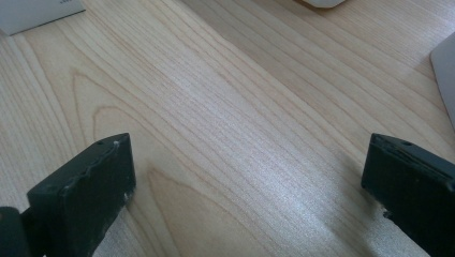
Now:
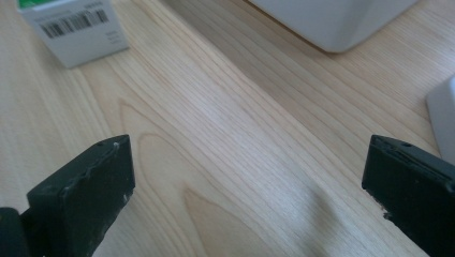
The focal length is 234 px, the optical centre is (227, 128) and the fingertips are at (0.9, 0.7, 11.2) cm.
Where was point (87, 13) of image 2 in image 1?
out of view
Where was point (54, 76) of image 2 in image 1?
out of view
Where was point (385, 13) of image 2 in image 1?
out of view
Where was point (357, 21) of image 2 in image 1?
out of view
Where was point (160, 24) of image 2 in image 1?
out of view
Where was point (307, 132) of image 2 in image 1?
[295, 97]
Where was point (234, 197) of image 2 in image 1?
[209, 176]
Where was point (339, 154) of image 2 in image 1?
[333, 121]
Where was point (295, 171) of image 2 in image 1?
[282, 143]
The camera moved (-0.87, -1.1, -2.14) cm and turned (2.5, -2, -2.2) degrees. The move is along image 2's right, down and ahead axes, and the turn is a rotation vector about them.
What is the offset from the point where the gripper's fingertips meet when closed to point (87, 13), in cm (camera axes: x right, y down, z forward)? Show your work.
In image 1: out of view, so can't triangulate
Depth by eye ≈ 14.0 cm
Right of the camera = (x - centre x) * depth / focal length = (87 - 227) * 14.0 / 234 = -8.4 cm
Down from the camera = (y - centre y) * depth / focal length = (13 - 128) * 14.0 / 234 = -6.9 cm
From the fingertips = (right, down, depth) - fingertips = (-8.4, -6.9, 14.0) - (0.9, 0.7, 11.2) = (-9.3, -7.6, 2.8) cm
Between the fingers? no
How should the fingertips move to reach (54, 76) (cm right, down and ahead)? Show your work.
In image 1: out of view, so can't triangulate
Depth by eye ≈ 16.1 cm
Right of the camera = (x - centre x) * depth / focal length = (54 - 227) * 16.1 / 234 = -11.9 cm
Down from the camera = (y - centre y) * depth / focal length = (76 - 128) * 16.1 / 234 = -3.6 cm
From the fingertips = (right, down, depth) - fingertips = (-11.9, -3.6, 16.1) - (0.9, 0.7, 11.2) = (-12.8, -4.3, 4.9) cm
Between the fingers? no
